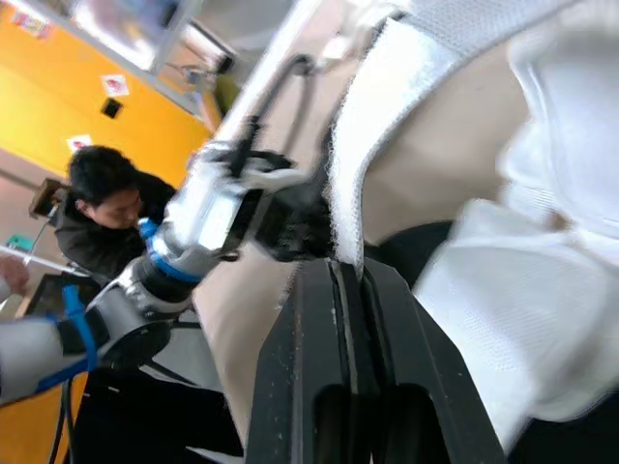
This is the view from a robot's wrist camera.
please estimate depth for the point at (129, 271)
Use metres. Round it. Maybe 0.33m.
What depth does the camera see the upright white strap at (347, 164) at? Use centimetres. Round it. Close to 8cm.
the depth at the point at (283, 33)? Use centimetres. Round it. Looks like 82cm.
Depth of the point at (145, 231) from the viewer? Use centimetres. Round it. The camera is 34cm from the point at (145, 231).
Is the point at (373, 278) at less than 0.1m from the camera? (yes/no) Yes
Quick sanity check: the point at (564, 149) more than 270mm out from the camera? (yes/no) No
